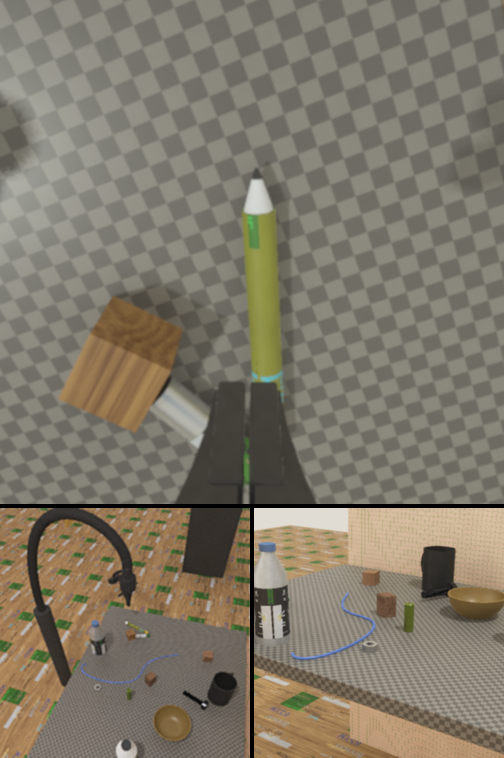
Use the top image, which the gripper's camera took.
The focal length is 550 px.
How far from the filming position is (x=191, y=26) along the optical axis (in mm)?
211

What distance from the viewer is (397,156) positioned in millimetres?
226

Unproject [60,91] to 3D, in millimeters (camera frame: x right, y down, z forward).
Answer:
(-75, -63, 221)

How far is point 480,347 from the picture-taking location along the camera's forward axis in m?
0.257

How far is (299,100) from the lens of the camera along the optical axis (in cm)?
22.0

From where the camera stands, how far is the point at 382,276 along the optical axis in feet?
0.804

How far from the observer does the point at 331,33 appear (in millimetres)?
211

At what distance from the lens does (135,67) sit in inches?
8.54

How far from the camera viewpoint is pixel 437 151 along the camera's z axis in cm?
22.5

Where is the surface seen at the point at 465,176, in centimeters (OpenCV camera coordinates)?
(8.8, -3.1, 22.9)

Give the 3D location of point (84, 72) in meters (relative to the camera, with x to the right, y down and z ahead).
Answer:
(-0.065, -0.070, 0.218)

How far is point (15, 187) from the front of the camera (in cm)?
23.5
